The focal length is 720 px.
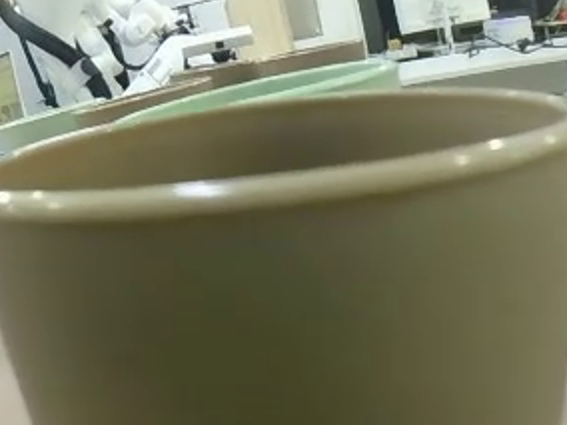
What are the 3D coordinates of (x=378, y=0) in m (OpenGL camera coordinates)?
(0.833, 1.869, -6.085)

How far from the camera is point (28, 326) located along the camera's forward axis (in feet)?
0.22

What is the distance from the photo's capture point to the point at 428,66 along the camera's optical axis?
209.2 centimetres

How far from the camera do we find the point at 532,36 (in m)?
4.96

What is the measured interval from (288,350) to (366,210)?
1.3 cm

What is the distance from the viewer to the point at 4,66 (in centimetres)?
318.1

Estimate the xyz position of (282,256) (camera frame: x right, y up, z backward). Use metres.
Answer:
(0.000, -0.003, -0.056)

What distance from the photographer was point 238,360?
5.9 centimetres

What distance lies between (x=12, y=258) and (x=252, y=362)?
0.99 inches

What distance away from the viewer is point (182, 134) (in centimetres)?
11.7

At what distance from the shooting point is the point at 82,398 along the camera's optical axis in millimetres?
66

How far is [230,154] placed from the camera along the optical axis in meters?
0.12

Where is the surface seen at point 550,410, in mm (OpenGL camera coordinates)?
(30, -22, -74)

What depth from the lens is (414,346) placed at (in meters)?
0.06
